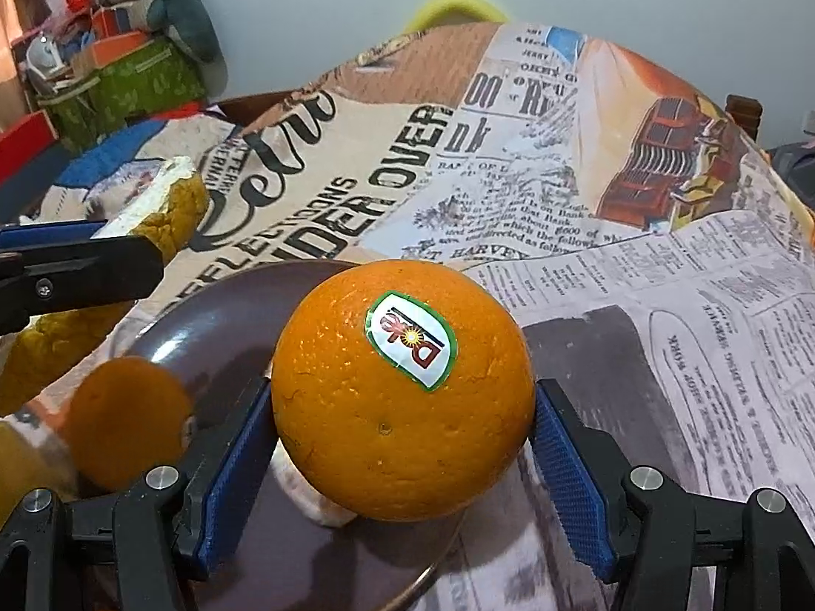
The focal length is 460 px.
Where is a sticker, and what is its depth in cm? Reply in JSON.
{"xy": [403, 326], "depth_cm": 9.1}
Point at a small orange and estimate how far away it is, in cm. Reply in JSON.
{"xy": [403, 373], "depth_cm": 8.8}
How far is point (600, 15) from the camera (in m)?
1.079
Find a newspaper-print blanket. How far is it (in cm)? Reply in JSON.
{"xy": [666, 280], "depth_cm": 22.3}
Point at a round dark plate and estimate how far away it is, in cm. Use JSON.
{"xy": [300, 587], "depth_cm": 13.3}
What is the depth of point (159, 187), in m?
0.134
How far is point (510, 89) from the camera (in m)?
0.444
